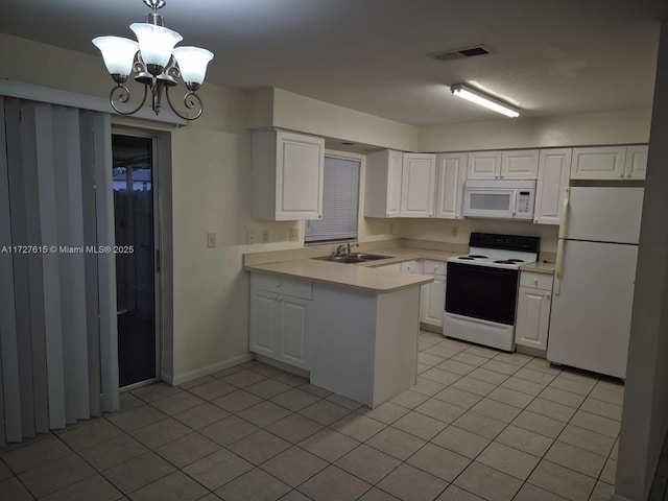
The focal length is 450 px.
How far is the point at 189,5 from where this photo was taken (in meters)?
2.04

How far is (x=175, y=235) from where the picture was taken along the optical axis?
3408 mm

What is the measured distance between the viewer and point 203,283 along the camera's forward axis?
364 cm

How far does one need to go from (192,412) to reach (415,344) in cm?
174

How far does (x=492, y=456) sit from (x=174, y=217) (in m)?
2.69

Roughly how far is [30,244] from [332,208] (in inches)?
115

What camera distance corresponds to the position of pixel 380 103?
13.1 ft

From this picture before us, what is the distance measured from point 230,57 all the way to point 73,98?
3.15ft

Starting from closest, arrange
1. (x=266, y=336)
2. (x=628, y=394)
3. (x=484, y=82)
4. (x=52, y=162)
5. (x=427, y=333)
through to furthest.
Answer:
(x=628, y=394) → (x=52, y=162) → (x=484, y=82) → (x=266, y=336) → (x=427, y=333)

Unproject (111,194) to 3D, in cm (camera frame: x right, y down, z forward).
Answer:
(-145, -36, 293)

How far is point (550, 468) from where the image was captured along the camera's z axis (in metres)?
2.58

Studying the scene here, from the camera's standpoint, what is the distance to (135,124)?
309 cm

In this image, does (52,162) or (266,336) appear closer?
(52,162)

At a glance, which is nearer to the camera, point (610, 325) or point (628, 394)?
point (628, 394)

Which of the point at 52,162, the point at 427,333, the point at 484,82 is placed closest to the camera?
the point at 52,162

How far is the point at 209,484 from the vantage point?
2340 mm

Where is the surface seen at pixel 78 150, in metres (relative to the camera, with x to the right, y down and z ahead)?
(-1.56, -0.61, 2.75)

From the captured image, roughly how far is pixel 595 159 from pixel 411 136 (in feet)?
6.28

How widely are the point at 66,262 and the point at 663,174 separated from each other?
10.7 ft

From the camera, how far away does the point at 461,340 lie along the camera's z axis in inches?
189

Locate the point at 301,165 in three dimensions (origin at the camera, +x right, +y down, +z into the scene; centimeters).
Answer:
(-29, -74, 392)

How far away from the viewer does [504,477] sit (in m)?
2.47

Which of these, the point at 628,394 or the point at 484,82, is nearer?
the point at 628,394
